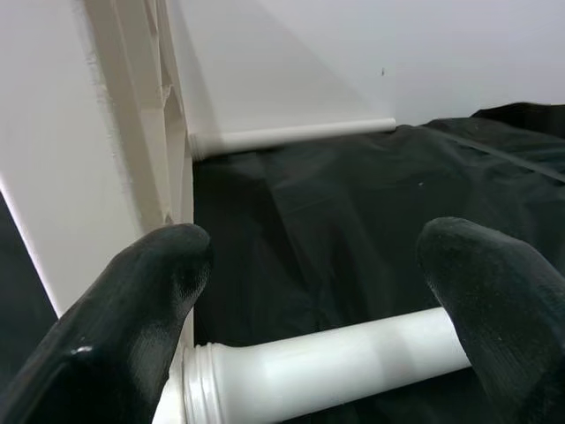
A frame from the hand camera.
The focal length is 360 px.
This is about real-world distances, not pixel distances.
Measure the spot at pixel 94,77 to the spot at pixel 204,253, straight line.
6.6 centimeters
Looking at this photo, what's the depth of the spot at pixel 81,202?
12.4 centimeters
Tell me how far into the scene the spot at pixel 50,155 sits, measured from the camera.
11.5 centimeters
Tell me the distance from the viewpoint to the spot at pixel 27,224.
12.6 centimeters
